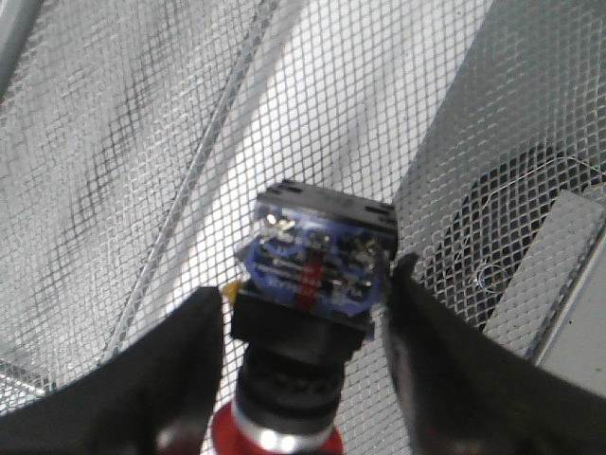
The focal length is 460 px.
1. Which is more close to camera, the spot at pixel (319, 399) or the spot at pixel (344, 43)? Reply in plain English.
Comparing the spot at pixel (319, 399) and the spot at pixel (344, 43), the smaller distance from the camera belongs to the spot at pixel (319, 399).
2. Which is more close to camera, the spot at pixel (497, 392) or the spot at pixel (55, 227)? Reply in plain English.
Comparing the spot at pixel (497, 392) and the spot at pixel (55, 227), the smaller distance from the camera belongs to the spot at pixel (497, 392).
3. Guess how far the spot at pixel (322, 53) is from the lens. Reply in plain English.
From the look of it, the spot at pixel (322, 53) is 9.5 in from the camera.
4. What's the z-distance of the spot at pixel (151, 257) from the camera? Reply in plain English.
The camera's distance to the spot at pixel (151, 257) comes out to 10.3 in.
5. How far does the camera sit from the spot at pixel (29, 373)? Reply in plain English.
The picture puts the spot at pixel (29, 373) at a depth of 10.4 in.
